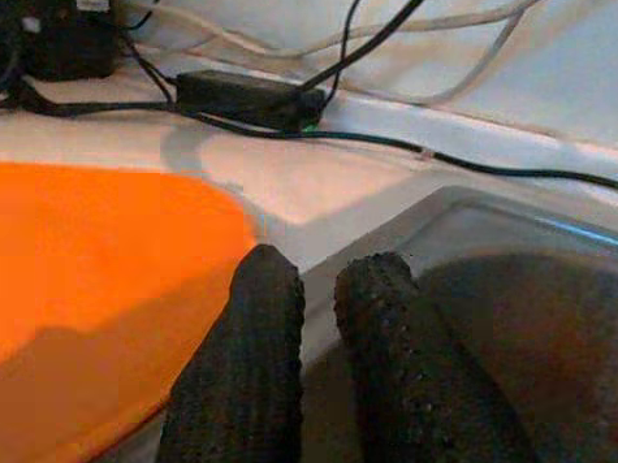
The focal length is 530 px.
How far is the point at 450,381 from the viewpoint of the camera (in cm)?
6.5

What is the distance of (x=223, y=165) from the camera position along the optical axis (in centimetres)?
36.1

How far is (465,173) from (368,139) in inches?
3.14

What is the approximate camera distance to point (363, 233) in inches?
11.53

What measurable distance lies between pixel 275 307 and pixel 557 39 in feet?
1.20

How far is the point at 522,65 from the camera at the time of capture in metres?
0.38

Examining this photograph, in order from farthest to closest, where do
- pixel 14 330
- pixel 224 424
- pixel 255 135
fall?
pixel 255 135 > pixel 14 330 > pixel 224 424

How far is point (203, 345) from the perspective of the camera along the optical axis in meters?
0.07

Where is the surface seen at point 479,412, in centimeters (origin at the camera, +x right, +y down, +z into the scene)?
(2.0, 2.1, 6.1)

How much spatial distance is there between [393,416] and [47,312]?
0.14 m

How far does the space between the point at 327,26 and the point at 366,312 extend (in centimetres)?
42.4

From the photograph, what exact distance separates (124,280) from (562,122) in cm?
33.3

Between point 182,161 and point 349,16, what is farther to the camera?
point 349,16

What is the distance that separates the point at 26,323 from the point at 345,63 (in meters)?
0.30

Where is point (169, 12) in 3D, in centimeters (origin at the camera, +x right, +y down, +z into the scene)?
(-14.9, -23.3, 54.6)

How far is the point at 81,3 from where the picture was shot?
0.52 metres

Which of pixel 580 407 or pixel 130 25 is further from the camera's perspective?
pixel 130 25

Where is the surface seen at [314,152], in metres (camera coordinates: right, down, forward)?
(0.004, -0.062, 0.412)

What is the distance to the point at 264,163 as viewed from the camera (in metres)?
0.38

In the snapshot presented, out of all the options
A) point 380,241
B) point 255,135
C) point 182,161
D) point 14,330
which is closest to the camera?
point 14,330

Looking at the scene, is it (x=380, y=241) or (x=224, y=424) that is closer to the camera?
(x=224, y=424)

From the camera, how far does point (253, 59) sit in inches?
19.93

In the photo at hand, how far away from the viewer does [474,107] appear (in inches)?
16.30
